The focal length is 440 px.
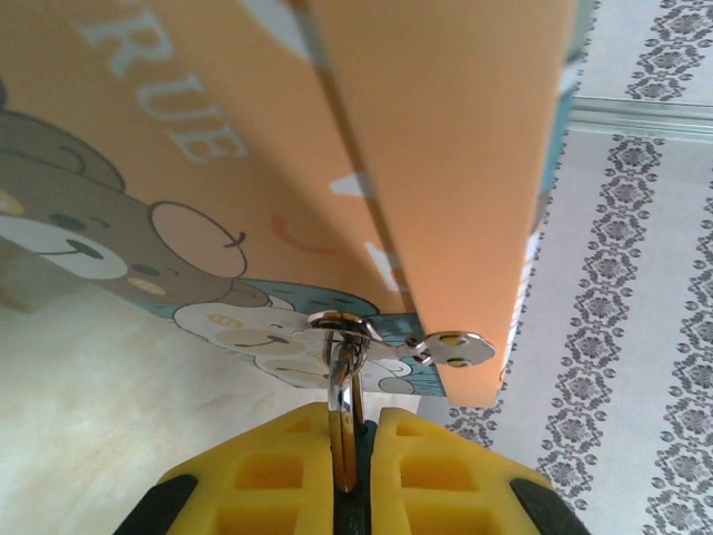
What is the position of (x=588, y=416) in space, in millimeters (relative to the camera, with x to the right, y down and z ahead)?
(331, 200, 600)

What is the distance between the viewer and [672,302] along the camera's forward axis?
0.601 meters

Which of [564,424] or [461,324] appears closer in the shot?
[461,324]

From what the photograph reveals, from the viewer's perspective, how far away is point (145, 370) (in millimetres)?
139

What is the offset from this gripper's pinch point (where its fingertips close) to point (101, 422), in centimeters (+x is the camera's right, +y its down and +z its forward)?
(-7.4, 1.0, 3.4)

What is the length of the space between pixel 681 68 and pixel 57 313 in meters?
0.748

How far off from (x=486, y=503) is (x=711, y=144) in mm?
796

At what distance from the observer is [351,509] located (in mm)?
71

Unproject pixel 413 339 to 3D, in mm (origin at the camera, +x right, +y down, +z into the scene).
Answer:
(12, 13, 81)

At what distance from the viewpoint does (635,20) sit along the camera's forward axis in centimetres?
53.0

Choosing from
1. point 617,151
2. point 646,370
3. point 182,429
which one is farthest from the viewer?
point 617,151

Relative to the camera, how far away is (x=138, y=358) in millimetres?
135

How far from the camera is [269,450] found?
71 millimetres

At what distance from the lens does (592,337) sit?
62.3 cm

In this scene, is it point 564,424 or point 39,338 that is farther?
point 564,424

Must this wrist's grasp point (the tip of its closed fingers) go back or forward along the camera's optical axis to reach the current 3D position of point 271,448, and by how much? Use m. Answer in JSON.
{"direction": "back", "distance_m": 0.022}

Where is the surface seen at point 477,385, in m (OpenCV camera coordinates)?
(0.030, 0.027, 0.102)

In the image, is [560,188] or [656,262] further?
[560,188]

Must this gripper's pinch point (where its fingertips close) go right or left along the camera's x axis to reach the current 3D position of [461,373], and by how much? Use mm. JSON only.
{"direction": "right", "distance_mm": 24}

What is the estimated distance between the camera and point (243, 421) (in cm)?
20.0

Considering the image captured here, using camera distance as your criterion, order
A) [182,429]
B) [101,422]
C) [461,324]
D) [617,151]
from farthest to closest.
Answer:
[617,151] > [182,429] > [101,422] > [461,324]

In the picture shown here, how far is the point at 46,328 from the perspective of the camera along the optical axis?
106 mm

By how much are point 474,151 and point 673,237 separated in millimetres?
738

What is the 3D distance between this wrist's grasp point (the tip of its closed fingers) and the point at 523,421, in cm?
61.3

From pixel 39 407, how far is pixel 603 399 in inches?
26.26

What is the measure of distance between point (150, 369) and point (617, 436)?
2.109 ft

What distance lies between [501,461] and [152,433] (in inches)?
4.86
